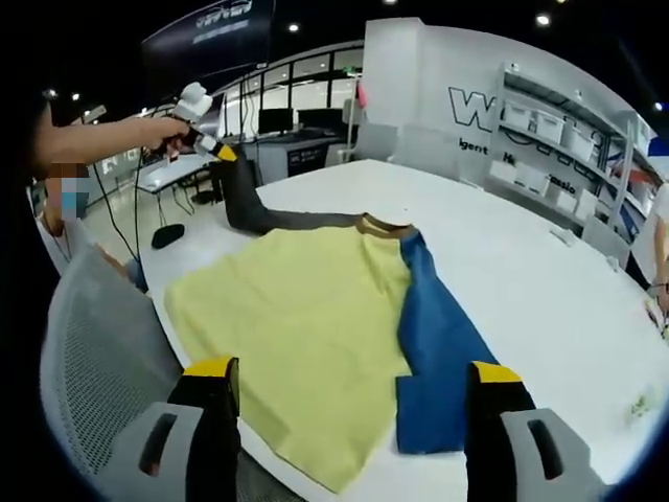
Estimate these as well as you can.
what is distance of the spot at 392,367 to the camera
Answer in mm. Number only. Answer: 218
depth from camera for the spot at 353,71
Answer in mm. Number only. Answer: 2633
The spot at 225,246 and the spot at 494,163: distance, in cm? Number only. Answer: 215.6
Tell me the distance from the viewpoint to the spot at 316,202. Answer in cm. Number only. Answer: 58.9
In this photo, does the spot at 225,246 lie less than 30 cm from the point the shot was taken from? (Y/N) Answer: N
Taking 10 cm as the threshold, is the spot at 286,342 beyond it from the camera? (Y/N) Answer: Y
